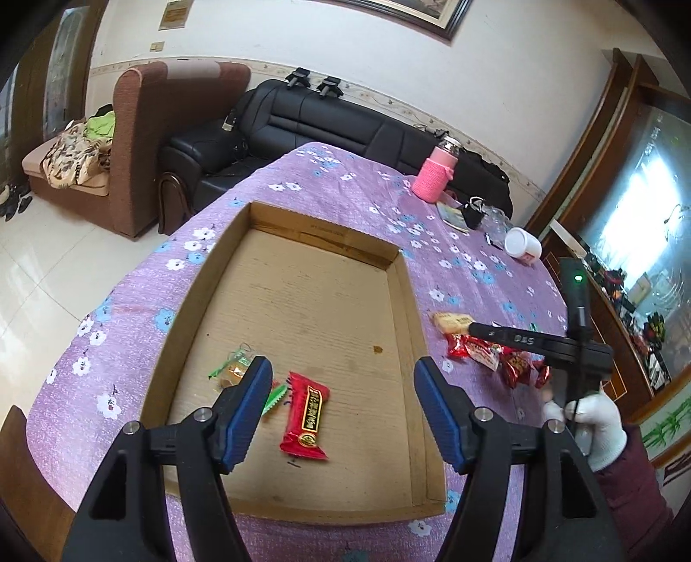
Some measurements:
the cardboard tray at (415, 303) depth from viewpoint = 27.8cm
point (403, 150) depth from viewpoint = 137.5cm
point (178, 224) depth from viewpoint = 119.3cm
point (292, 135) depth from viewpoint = 132.7cm
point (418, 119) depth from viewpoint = 143.9cm
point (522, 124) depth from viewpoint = 129.2cm
